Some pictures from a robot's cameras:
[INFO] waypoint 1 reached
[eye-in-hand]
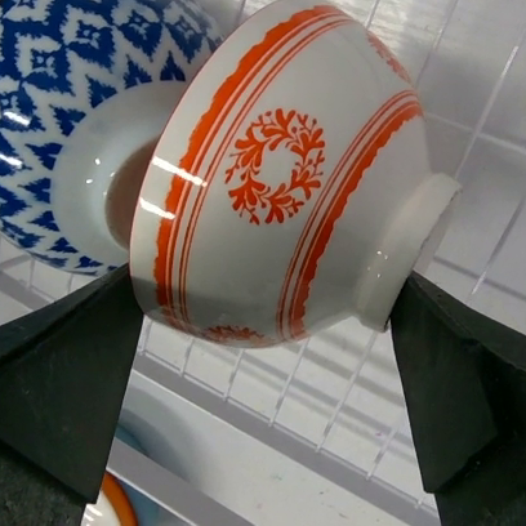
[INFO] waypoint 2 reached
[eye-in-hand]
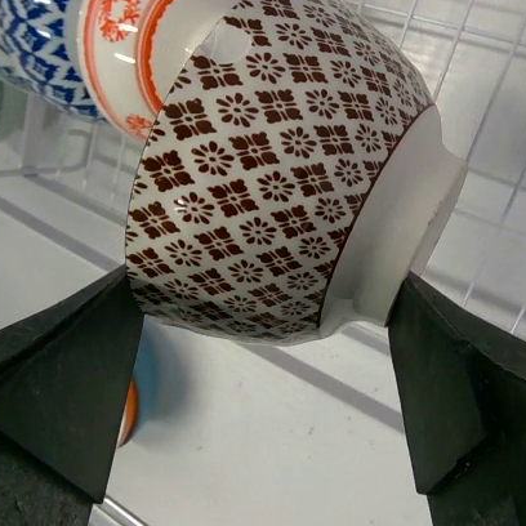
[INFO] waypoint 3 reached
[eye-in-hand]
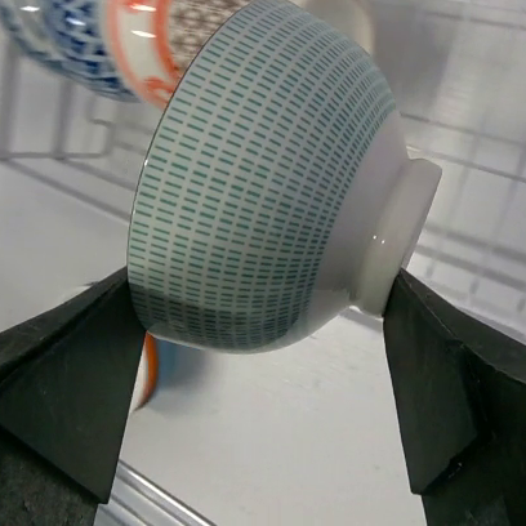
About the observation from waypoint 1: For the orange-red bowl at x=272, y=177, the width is 2.7 in.
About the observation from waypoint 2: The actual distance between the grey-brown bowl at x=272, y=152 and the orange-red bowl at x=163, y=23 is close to 5.1 in.
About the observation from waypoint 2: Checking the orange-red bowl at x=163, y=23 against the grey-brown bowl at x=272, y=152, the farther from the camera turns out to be the orange-red bowl.
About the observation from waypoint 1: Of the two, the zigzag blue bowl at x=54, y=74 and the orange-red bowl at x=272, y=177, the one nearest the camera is the orange-red bowl.
